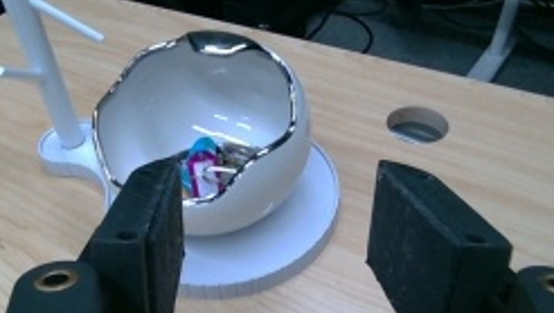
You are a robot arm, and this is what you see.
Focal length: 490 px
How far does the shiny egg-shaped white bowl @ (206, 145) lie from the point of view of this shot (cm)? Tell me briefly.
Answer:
Depth: 33.1 centimetres.
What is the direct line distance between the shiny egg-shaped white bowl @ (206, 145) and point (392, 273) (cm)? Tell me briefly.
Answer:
Around 24.8 centimetres.
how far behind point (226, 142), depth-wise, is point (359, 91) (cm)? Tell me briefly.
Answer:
By about 11.2 centimetres.
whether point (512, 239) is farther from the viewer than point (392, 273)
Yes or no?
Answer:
yes
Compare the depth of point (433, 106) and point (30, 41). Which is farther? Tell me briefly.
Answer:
Point (433, 106), I'd say.
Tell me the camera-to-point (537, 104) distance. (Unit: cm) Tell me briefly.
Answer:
About 43.5 centimetres.
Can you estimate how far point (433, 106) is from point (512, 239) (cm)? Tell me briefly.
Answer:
The distance is about 14.7 centimetres.
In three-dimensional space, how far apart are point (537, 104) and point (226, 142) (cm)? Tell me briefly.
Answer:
They're about 27.2 centimetres apart.
